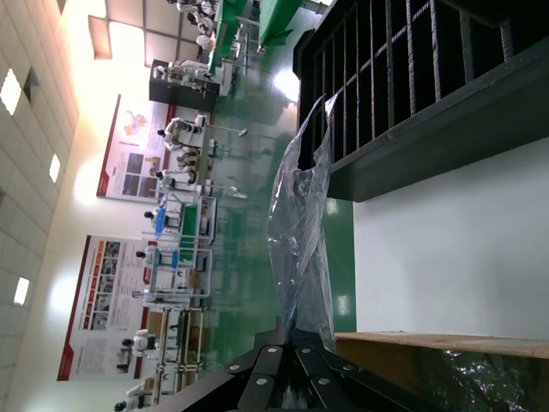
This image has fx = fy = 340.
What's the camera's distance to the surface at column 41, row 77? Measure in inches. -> The camera is 229.4 inches from the surface at column 41, row 77.
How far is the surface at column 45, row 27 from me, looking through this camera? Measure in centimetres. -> That's 572.2 centimetres.
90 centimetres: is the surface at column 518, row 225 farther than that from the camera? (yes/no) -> No
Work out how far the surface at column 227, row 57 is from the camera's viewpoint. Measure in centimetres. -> It's 624.0 centimetres away.
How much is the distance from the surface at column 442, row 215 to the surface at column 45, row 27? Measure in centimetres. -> That's roughly 734.9 centimetres.
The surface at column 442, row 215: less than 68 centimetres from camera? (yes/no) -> Yes
